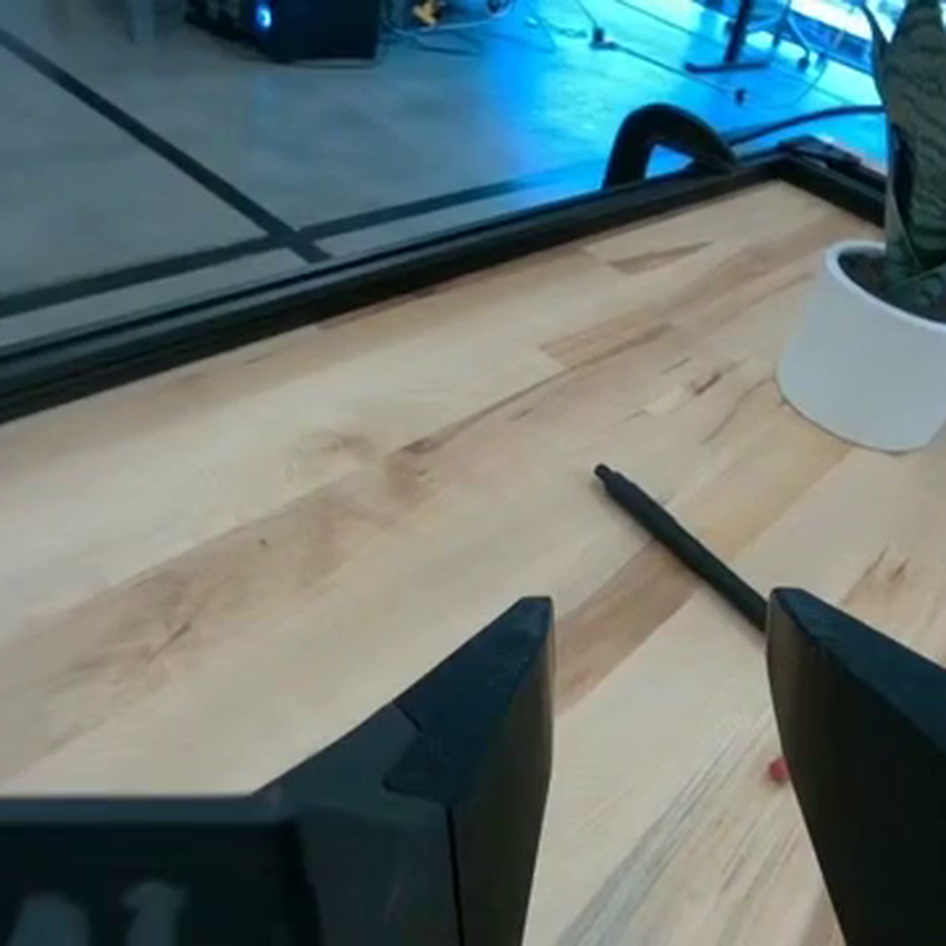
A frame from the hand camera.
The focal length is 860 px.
Prompt: Pushing the potted plant seen at (889, 350) rightward: does that bring it nearer the image centre?
Response: no

Prompt: For someone facing the lens head-on, which arm, left or right, would have to reach across their body to touch the potted plant seen at (889, 350)?
Response: right

